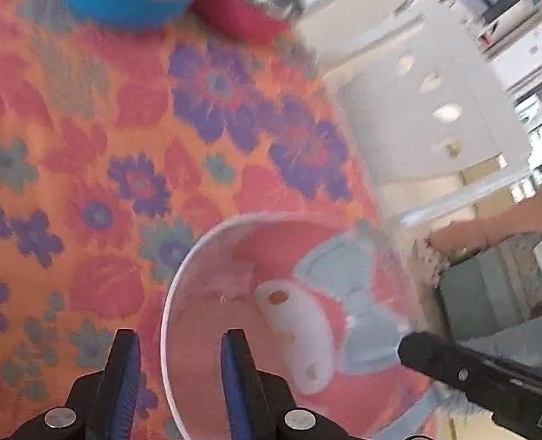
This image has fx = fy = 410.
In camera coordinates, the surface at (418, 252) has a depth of 200 centimeters.
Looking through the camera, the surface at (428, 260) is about 199 centimeters away.
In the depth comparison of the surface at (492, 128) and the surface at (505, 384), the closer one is the surface at (505, 384).
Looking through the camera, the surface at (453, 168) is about 62 centimeters away.
